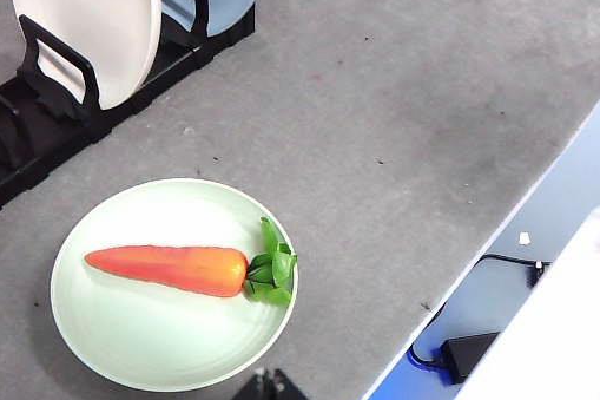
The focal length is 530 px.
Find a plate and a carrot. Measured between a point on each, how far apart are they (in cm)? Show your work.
Plate: at (151, 336), depth: about 43.9 cm
Carrot: at (211, 271), depth: about 44.7 cm
Difference across the image: about 7.2 cm
Depth difference = 44.7 - 43.9 = 0.8 cm
Distance = sqrt(difference across the image^2 + depth difference^2) = sqrt(7.2^2 + 0.8^2) = 7.2 cm
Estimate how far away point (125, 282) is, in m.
0.464
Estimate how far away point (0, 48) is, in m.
0.607
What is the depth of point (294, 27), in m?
0.638
